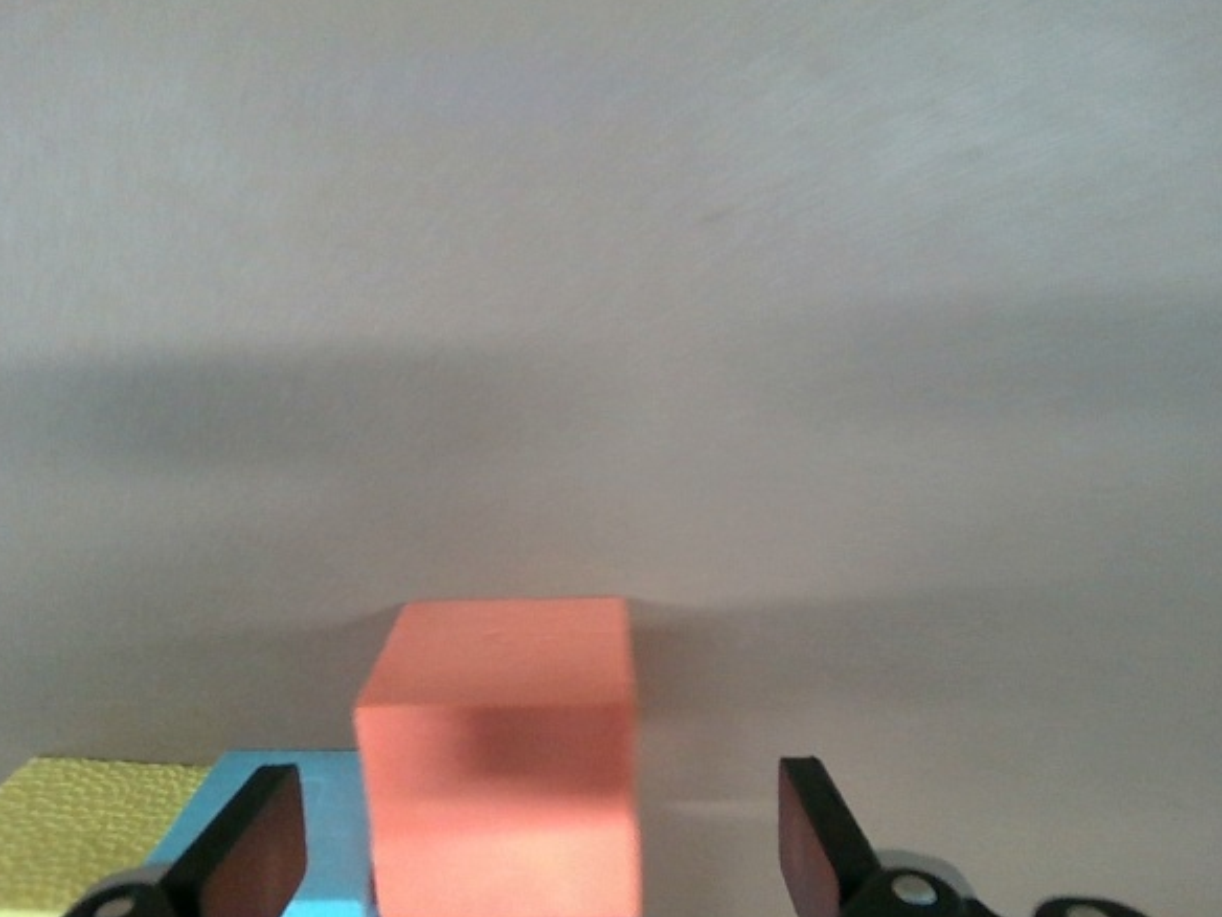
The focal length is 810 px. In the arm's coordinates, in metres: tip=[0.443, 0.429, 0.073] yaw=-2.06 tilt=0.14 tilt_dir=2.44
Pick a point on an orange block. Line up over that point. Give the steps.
Orange block: pixel (496, 704)
Spot straight below the gripper: (549, 725)
Error right in the picture ≈ -0.012 m
Error up in the picture ≈ 0.005 m
Picture right, in the arm's axes = (cos(yaw), sin(yaw)) = (cos(-2.06), sin(-2.06)) = (-0.470, -0.883)
Picture up, in the arm's axes = (-sin(yaw), cos(yaw)) = (0.883, -0.470)
Move = error right × picture right + error up × picture up = -0.012 × (-0.470, -0.883) + 0.005 × (0.883, -0.470) = (0.010, 0.008) m
Goal = tip + move = (0.443, 0.429) + (0.010, 0.008) = (0.453, 0.437) m
Length of the move = √(0.010² + 0.008²) = 0.013 m
Lined up before the move (within 0.02 m)? 0.013 < 0.02, so yes
